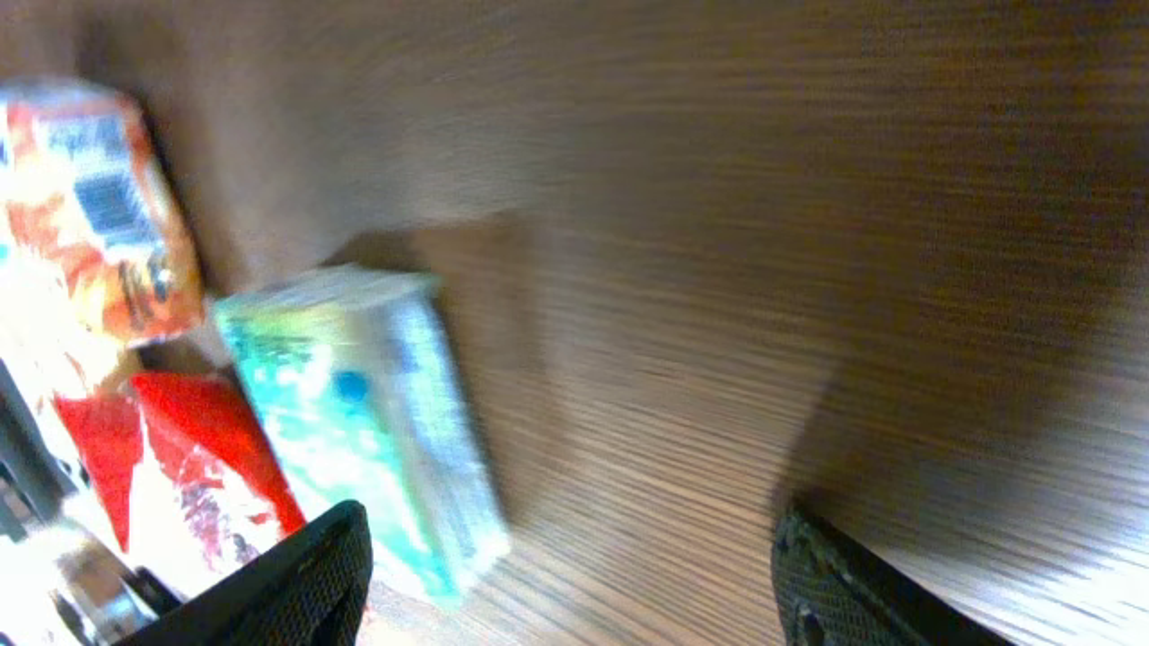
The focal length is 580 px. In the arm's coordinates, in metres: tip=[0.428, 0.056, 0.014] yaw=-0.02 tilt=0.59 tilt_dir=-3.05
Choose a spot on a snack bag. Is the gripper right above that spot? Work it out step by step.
Snack bag: pixel (90, 214)
Going straight down, the gripper lands at: (636, 454)
Error right in the picture ≈ -0.163 m
Error up in the picture ≈ 0.026 m
Picture right, in the arm's axes = (cos(yaw), sin(yaw)) = (cos(-0.02), sin(-0.02)) = (1.000, -0.020)
Picture up, in the arm's axes = (-sin(yaw), cos(yaw)) = (0.020, 1.000)
Move = error right · picture right + error up · picture up = -0.163 · (1.000, -0.020) + 0.026 · (0.020, 1.000) = (-0.162, 0.029) m
New position = tip + move = (0.428, 0.056) + (-0.162, 0.029) = (0.266, 0.085) m
Distance to move = √((-0.162)² + 0.029²) = 0.165 m
Lined up (within 0.02 m)? 0.165 ≥ 0.02, so no
